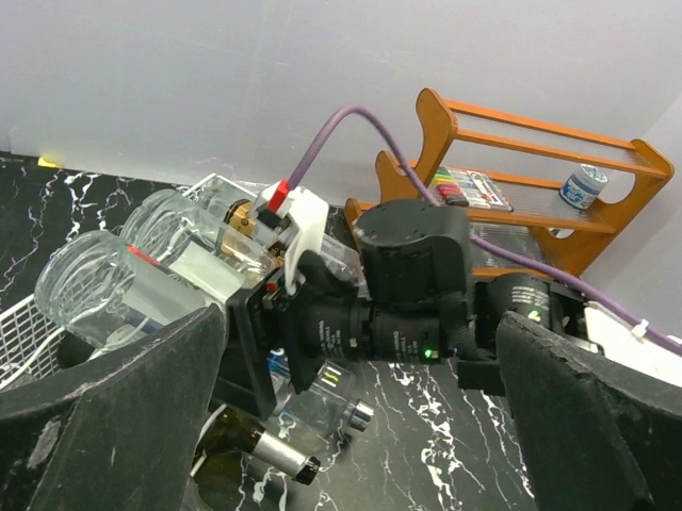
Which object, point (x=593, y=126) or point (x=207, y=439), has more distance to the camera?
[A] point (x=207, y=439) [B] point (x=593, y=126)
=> B
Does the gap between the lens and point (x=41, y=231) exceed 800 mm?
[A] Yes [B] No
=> B
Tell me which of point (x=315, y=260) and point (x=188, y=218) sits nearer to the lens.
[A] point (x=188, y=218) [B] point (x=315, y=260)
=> B
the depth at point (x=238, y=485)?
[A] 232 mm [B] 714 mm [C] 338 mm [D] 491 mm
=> D
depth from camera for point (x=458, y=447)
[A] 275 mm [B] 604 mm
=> B
